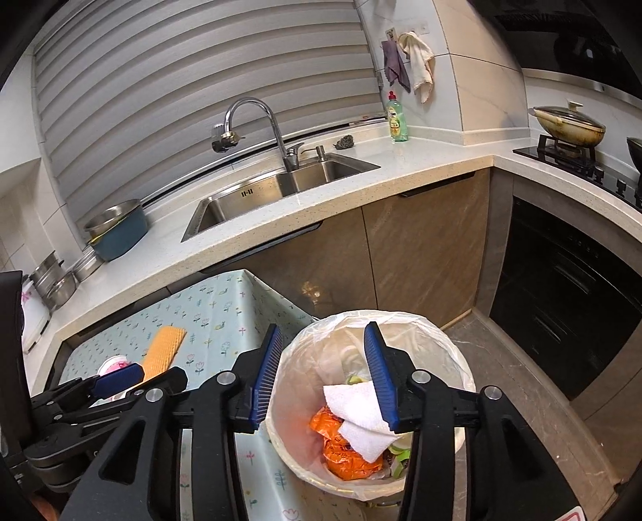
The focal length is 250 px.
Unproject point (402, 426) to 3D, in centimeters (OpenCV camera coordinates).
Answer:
(2.5, 5.0, 6.5)

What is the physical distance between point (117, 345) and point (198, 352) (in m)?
0.287

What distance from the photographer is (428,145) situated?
30.47 inches

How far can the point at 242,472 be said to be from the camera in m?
0.185

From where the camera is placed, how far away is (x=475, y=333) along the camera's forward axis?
0.973 m

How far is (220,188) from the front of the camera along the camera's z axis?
0.945 metres

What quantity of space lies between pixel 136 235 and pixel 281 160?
666 millimetres

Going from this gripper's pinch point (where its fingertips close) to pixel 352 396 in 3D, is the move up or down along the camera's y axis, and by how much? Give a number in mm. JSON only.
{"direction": "down", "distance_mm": 132}

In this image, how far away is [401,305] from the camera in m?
0.817

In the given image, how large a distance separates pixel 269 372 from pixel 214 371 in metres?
0.266

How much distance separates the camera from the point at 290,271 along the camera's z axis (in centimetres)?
60.4

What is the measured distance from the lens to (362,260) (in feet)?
2.167

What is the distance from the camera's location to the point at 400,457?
262mm

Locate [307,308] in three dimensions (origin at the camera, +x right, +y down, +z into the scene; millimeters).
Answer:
(-41, 108, 685)

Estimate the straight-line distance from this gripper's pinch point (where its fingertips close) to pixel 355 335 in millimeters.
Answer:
244

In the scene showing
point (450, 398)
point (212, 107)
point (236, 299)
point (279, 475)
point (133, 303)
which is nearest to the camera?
point (450, 398)

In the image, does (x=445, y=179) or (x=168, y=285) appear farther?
(x=445, y=179)

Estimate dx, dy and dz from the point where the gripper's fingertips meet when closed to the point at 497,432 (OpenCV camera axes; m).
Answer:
(0.052, 0.013, -0.080)

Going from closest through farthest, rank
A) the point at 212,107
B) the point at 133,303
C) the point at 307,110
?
the point at 133,303, the point at 212,107, the point at 307,110

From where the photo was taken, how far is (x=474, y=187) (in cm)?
65.9

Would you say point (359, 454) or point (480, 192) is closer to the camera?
point (359, 454)

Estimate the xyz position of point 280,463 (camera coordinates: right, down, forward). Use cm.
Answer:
(-4.3, 19.9, 19.7)

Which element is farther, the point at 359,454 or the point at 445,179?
the point at 445,179

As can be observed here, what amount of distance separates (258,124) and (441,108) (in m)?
0.746

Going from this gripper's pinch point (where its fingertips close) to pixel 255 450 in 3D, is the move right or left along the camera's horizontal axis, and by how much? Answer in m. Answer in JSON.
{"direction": "left", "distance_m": 0.071}

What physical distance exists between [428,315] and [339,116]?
0.957 meters

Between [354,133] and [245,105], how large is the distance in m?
0.500
